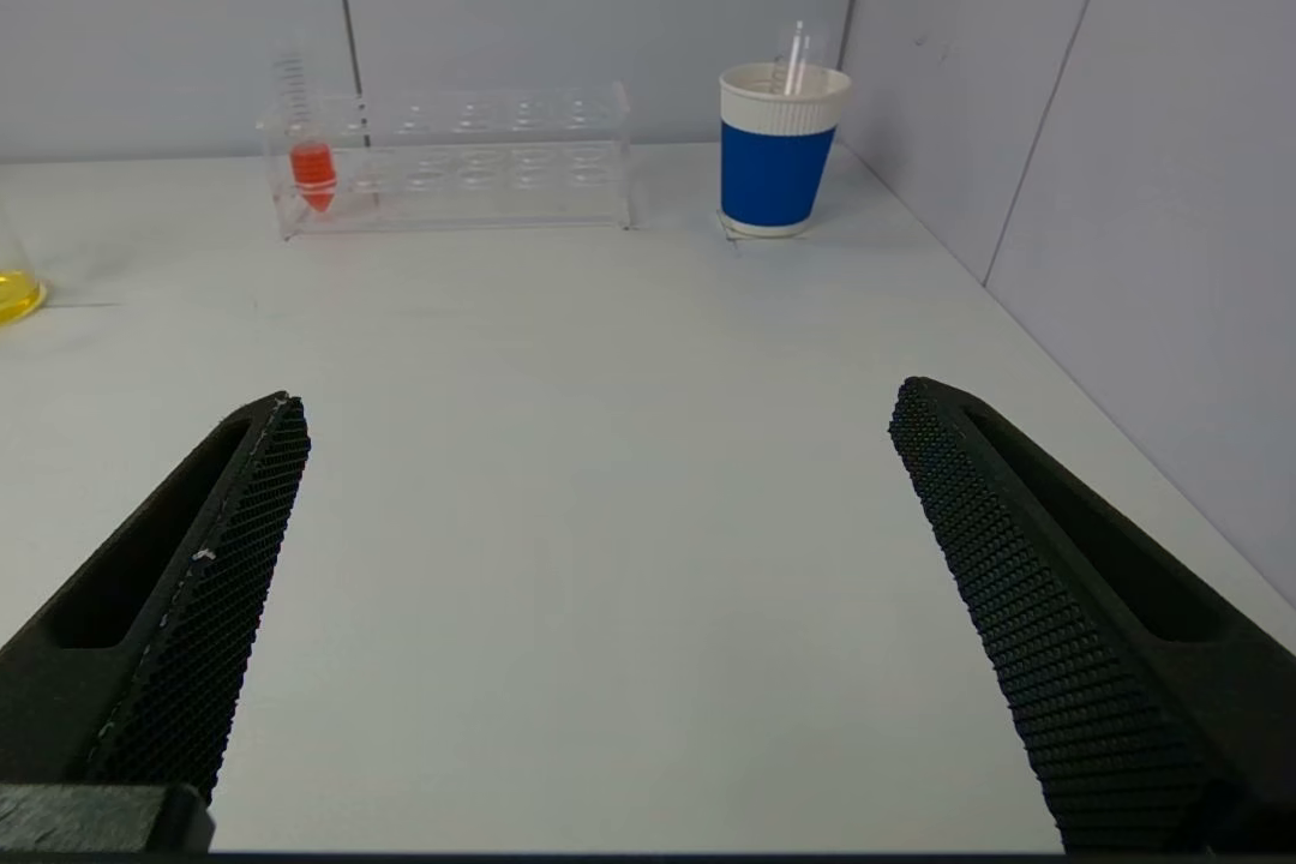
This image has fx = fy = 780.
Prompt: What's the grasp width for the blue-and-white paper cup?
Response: 6.4 centimetres

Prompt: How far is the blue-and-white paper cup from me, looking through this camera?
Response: 45.5 centimetres

